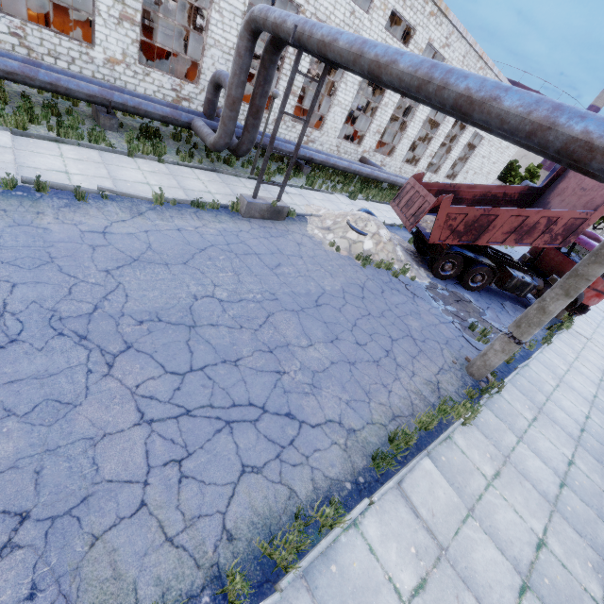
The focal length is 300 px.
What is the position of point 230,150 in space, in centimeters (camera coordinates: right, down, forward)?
(-291, -619, 1234)

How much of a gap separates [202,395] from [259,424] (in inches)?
38.7

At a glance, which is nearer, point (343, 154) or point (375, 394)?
point (375, 394)

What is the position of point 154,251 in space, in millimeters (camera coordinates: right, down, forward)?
(-3383, -1157, 6918)

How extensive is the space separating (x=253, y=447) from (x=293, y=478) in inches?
27.8

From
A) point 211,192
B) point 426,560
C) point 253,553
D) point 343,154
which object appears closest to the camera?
point 253,553

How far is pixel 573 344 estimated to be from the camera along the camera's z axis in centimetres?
1345

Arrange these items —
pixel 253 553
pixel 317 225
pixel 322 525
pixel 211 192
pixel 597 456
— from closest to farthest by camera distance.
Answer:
pixel 253 553 < pixel 322 525 < pixel 597 456 < pixel 211 192 < pixel 317 225

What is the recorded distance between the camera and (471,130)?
103 feet

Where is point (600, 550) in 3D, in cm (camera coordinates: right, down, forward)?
(537, 447, 543)

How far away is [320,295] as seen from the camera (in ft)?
27.1

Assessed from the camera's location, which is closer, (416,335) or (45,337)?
(45,337)

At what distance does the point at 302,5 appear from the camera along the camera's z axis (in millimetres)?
15750

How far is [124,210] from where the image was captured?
25.2ft

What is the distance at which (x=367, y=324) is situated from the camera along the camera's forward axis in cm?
811

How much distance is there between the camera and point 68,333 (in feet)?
15.1

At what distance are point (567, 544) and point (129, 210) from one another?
11.5m

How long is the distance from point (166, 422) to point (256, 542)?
6.16 ft

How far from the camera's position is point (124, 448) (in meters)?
3.75

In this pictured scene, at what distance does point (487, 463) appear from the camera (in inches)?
234

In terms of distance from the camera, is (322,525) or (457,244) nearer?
(322,525)

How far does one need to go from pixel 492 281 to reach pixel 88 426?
1443 centimetres

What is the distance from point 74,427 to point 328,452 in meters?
3.51
